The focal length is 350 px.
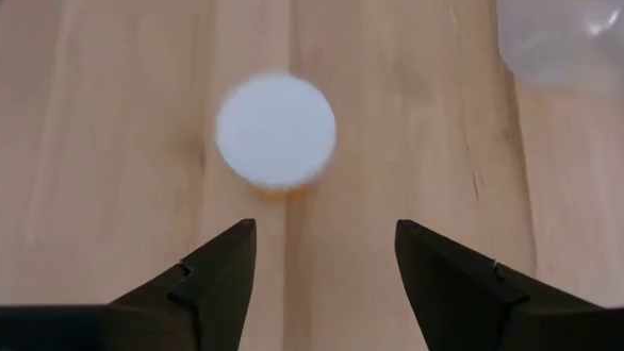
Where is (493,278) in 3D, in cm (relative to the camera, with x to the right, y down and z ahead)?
(3.6, 2.0, 7.0)

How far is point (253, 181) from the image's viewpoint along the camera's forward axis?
117mm

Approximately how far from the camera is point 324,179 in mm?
182

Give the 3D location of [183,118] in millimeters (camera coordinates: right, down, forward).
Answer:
(-68, -30, 181)

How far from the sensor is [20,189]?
0.169 metres

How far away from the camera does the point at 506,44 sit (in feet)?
0.665

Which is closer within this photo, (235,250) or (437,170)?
(235,250)

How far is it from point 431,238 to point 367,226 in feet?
0.289

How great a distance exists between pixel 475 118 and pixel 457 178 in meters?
0.036

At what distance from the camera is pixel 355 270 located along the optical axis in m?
0.175

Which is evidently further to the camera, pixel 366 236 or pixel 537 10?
pixel 537 10

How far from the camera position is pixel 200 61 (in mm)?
188

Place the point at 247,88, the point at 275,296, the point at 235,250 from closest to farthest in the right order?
1. the point at 235,250
2. the point at 247,88
3. the point at 275,296

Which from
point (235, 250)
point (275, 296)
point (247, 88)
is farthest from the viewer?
point (275, 296)

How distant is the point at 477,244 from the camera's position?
0.182m

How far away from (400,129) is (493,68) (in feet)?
0.218

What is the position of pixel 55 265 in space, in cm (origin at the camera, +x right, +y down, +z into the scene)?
(-12.5, 4.4, 16.4)

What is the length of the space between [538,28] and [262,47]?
15.9cm

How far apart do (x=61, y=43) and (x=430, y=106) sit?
0.676 feet

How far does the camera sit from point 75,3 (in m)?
0.188

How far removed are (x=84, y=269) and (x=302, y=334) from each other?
0.111m

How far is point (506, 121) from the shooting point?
0.195 meters
